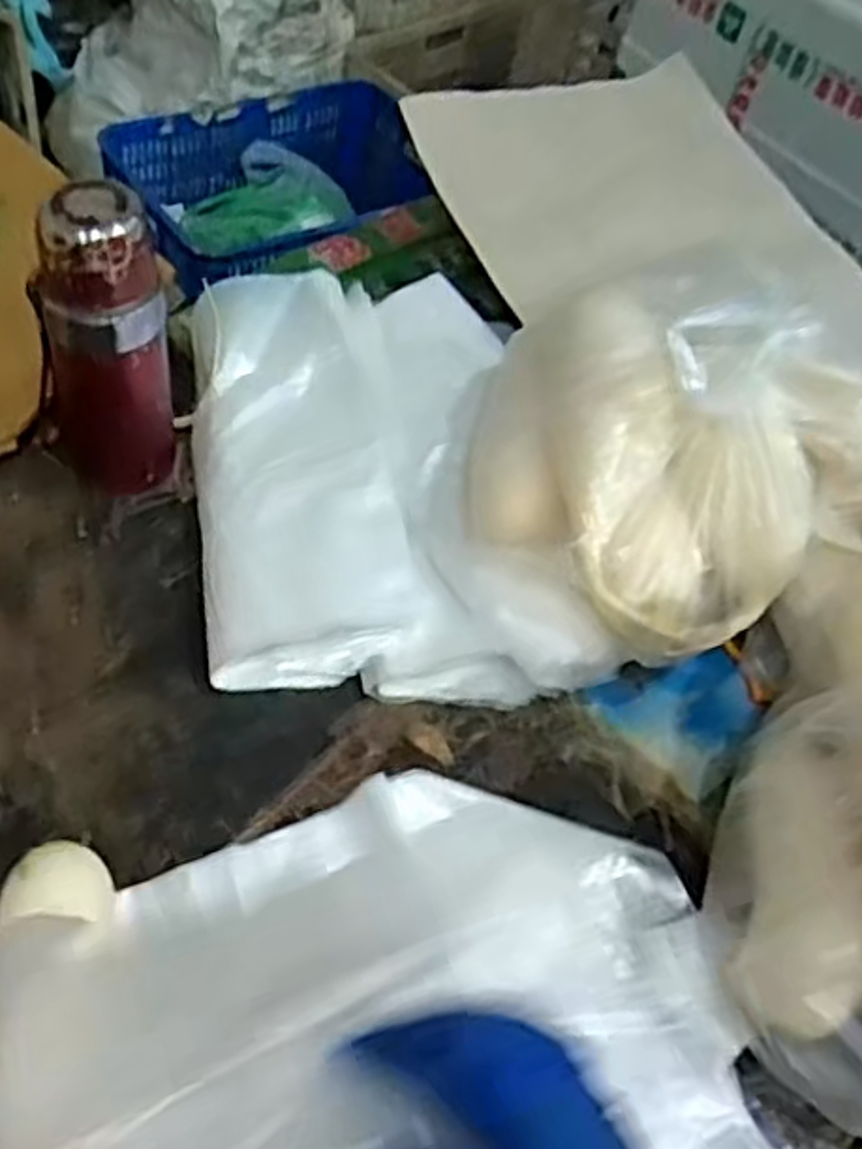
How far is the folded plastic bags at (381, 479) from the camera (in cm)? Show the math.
Edge pixels: (207, 657), (626, 660)
Actual span ~ 27.1 cm
Span in the image = sqrt((626 - 207)**2 + (660 - 657)**2) = 419 px
Focal length ~ 1070 px
Distance from the camera = focal length * actual span / span in the image = 1070 * 27.1 / 419 = 69.2 cm
